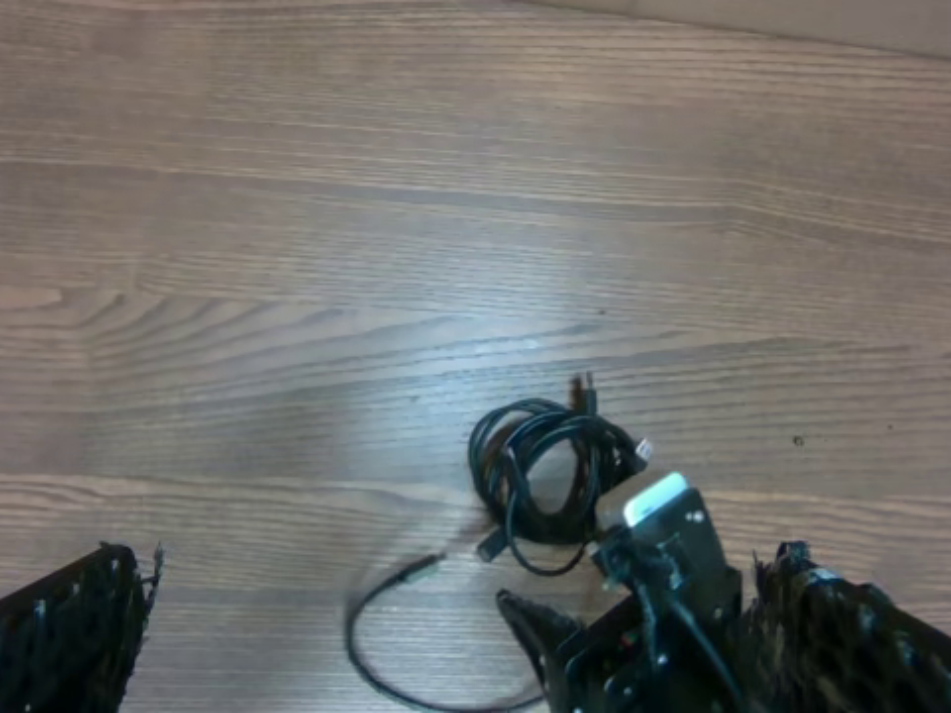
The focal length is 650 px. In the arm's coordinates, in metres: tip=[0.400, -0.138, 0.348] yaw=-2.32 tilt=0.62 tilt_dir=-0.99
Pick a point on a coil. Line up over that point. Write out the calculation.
Coil: at (543, 472)
Spot straight below the gripper: (372, 480)
Offset right in the image ~ 0.120 m
Offset up in the image ~ 0.006 m
Image right, in the arm's axes = (cos(yaw), sin(yaw)) = (cos(-2.32), sin(-2.32)) = (-0.681, -0.732)
Image up, in the arm's axes = (-sin(yaw), cos(yaw)) = (0.732, -0.681)
Move = offset right * image right + offset up * image up = 0.120 * (-0.681, -0.732) + 0.006 * (0.732, -0.681) = (-0.077, -0.092) m
New position = tip + move = (0.400, -0.138) + (-0.077, -0.092) = (0.323, -0.230) m
Length of the move = sqrt((-0.077)**2 + (-0.092)**2) = 0.120 m
Lined up before the move (within 0.02 m)? 0.120 >= 0.02, so no
